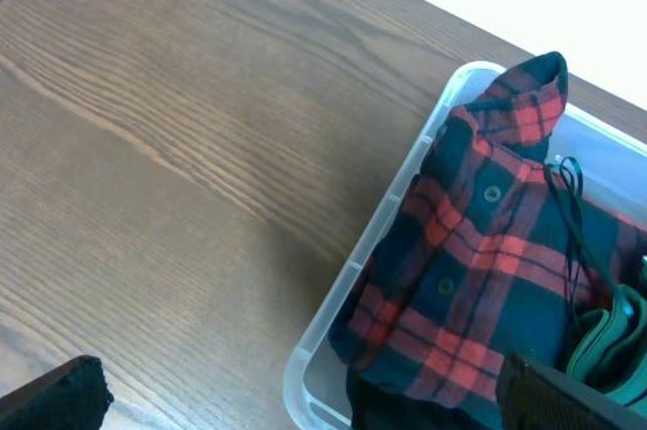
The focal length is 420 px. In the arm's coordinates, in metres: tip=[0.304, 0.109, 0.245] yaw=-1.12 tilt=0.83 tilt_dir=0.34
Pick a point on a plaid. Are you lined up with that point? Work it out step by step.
Plaid: pixel (455, 300)
Going straight down, the gripper lands at: (253, 386)
Error right in the picture ~ 0.115 m
Error up in the picture ~ 0.048 m
Picture right, in the arm's axes = (cos(yaw), sin(yaw)) = (cos(-1.12), sin(-1.12)) = (0.436, -0.900)
Picture up, in the arm's axes = (-sin(yaw), cos(yaw)) = (0.900, 0.436)
Move = error right * picture right + error up * picture up = 0.115 * (0.436, -0.900) + 0.048 * (0.900, 0.436) = (0.093, -0.083) m
Target = tip + move = (0.304, 0.109) + (0.093, -0.083) = (0.397, 0.026) m
Length of the move = sqrt(0.093**2 + (-0.083)**2) = 0.125 m
Lined up (within 0.02 m)? 0.125 >= 0.02, so no
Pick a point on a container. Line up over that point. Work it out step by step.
Container: pixel (622, 163)
Going straight down, the gripper lands at: (253, 386)
Error right in the picture ~ 0.252 m
Error up in the picture ~ 0.148 m
Picture right, in the arm's axes = (cos(yaw), sin(yaw)) = (cos(-1.12), sin(-1.12)) = (0.436, -0.900)
Picture up, in the arm's axes = (-sin(yaw), cos(yaw)) = (0.900, 0.436)
Move = error right * picture right + error up * picture up = 0.252 * (0.436, -0.900) + 0.148 * (0.900, 0.436) = (0.243, -0.162) m
Target = tip + move = (0.304, 0.109) + (0.243, -0.162) = (0.547, -0.053) m
Length of the move = sqrt(0.243**2 + (-0.162)**2) = 0.292 m
Lined up before moving (within 0.02 m)? 0.292 >= 0.02, so no
